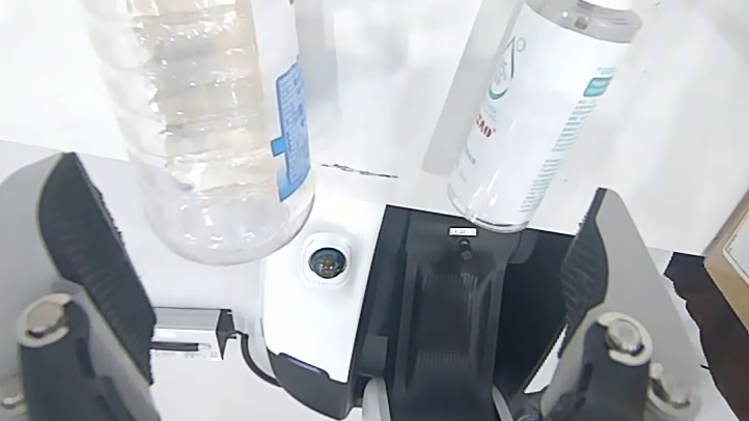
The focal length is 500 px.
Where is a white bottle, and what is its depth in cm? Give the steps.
Pixel: (560, 52)
Edge pixels: (522, 6), (620, 58)
Apparent span = √((620 − 522)² + (58 − 6)²) = 111 px
True span ≈ 3.7 cm
Distance = focal length × true span ÷ apparent span = 500 × 3.7 ÷ 111 = 16.7 cm
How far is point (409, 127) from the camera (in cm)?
22.3
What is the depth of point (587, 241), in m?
0.112
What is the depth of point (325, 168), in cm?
23.9
